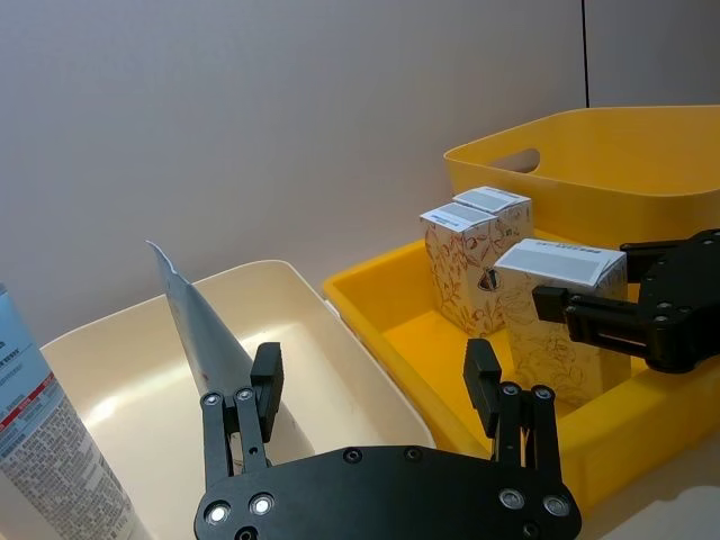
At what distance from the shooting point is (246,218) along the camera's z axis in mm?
456

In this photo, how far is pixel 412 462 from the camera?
0.394ft

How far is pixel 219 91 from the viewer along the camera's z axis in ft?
1.35

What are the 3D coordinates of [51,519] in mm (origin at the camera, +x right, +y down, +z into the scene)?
(-150, 121, 214)

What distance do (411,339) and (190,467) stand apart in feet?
0.67

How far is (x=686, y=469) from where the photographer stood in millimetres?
229

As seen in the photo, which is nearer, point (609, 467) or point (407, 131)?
point (609, 467)

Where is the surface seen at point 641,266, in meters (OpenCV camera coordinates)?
(0.156, -0.003, 0.241)

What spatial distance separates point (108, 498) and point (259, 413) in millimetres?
157

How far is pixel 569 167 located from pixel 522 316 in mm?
356

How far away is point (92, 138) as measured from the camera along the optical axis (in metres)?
0.39

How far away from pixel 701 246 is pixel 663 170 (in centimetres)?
31.0

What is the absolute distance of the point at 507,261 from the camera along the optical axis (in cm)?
26.9

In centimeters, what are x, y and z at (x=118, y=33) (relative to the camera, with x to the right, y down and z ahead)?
(-20.3, -20.2, 37.0)

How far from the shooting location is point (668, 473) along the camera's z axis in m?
0.23

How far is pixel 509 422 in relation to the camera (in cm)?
14.5

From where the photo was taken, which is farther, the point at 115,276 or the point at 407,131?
the point at 407,131

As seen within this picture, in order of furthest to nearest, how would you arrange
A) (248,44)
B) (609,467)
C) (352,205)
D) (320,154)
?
1. (352,205)
2. (320,154)
3. (248,44)
4. (609,467)

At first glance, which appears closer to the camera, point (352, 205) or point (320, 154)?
point (320, 154)

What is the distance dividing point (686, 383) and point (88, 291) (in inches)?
18.33

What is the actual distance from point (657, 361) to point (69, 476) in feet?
0.94

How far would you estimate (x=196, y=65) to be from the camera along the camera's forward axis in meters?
0.40

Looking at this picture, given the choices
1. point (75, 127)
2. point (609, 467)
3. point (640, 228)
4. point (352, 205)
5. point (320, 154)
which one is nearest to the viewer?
point (609, 467)
